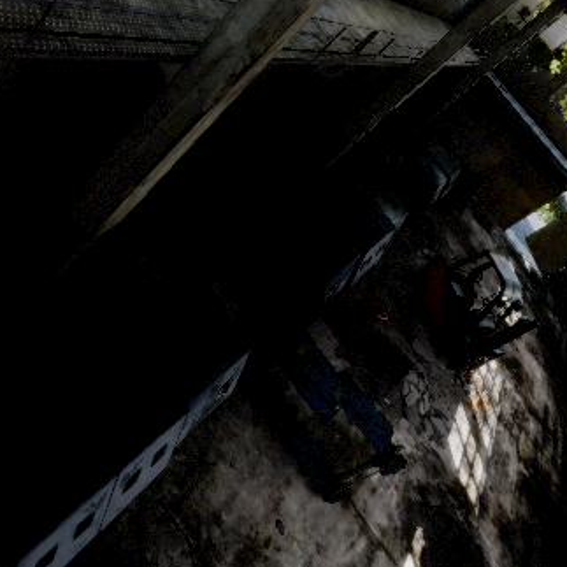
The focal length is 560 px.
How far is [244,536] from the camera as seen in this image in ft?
26.5

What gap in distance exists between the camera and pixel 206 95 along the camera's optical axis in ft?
17.7

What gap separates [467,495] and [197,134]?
998cm

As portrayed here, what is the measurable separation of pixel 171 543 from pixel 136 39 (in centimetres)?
586

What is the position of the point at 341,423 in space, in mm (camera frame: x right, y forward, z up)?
(1037, 10750, -2491)

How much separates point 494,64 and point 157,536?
66.5 feet

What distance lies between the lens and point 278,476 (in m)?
9.03

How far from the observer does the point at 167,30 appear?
5270 mm

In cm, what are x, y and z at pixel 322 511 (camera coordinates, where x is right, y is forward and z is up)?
(58, 930, -347)

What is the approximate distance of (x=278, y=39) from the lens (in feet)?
16.7

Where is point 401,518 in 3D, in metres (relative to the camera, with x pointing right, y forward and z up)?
(2.04, 10.55, -4.04)

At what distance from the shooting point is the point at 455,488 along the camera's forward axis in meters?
12.3

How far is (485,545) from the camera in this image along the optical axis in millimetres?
11959

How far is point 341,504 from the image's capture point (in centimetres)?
968

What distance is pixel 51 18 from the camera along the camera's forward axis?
408 centimetres
